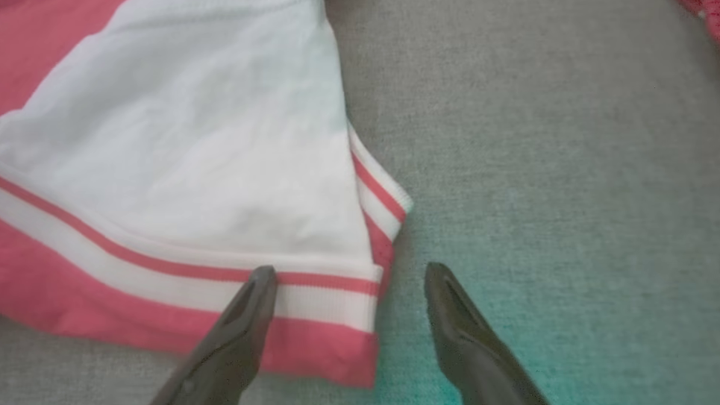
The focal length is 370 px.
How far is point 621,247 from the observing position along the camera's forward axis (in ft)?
0.368

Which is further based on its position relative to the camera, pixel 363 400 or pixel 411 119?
pixel 411 119

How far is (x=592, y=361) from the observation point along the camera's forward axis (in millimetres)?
98

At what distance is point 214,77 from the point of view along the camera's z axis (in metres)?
0.131

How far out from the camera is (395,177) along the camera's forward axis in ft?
0.426

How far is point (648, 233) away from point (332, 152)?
101mm

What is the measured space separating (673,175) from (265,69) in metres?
0.140

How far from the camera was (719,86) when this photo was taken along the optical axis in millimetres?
139

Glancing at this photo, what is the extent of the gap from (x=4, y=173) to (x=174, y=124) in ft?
0.201

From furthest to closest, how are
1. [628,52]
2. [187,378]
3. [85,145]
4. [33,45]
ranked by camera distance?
[33,45]
[628,52]
[85,145]
[187,378]

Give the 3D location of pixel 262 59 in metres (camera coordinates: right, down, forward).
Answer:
(-0.034, -0.050, 0.133)

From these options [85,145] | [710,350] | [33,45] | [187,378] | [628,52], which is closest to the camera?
[187,378]

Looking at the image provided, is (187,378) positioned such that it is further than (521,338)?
No

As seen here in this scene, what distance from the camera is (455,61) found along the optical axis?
6.11 inches

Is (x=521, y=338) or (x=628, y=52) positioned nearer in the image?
(x=521, y=338)

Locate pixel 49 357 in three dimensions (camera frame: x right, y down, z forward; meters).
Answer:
(-0.103, 0.051, 0.110)

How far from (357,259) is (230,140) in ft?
0.197

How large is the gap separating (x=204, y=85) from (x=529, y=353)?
13.5 centimetres

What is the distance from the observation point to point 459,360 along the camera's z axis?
3.04 inches

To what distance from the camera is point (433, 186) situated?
5.00 inches

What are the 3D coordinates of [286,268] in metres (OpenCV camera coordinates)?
(-0.021, 0.019, 0.104)

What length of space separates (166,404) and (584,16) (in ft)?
0.662

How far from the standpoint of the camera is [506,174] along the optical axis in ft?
0.417
